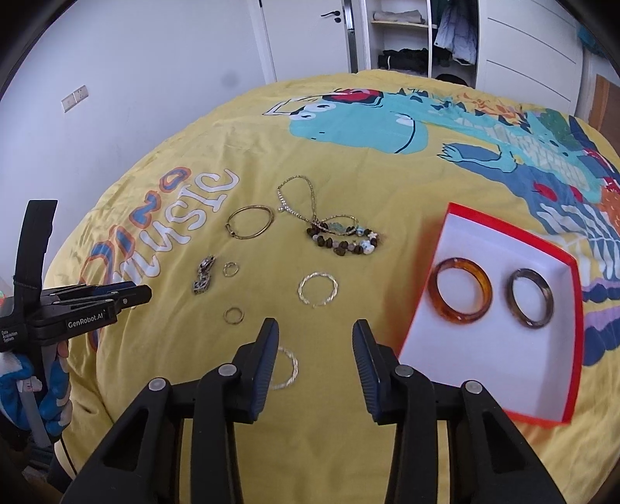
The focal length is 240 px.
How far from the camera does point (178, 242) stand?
0.30 m

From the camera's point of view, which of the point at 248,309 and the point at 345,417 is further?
the point at 248,309

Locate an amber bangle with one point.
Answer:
(458, 291)

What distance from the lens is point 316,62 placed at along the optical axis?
1.48 m

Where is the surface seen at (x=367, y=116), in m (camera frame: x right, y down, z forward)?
(0.125, -0.355, 0.486)

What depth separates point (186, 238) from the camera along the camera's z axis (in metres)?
0.31

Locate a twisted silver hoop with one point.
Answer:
(288, 368)

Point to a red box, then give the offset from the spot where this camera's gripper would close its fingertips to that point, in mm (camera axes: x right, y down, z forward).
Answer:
(484,368), offset (157, 60, 38)

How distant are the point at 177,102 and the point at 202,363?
180.6cm

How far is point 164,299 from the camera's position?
24.8cm

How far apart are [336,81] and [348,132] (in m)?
0.61

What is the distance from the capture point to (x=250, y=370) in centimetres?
7.7

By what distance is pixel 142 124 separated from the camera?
40.56 inches

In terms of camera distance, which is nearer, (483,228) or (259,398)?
(259,398)

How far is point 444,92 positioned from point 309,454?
42.32 inches

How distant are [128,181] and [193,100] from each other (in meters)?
1.30

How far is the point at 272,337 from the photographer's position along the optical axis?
0.10m

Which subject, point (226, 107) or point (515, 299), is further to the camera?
point (226, 107)

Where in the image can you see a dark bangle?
(531, 298)

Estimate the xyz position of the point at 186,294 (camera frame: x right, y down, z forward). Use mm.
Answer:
(-152, 35, 253)

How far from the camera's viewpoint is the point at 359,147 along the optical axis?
391mm
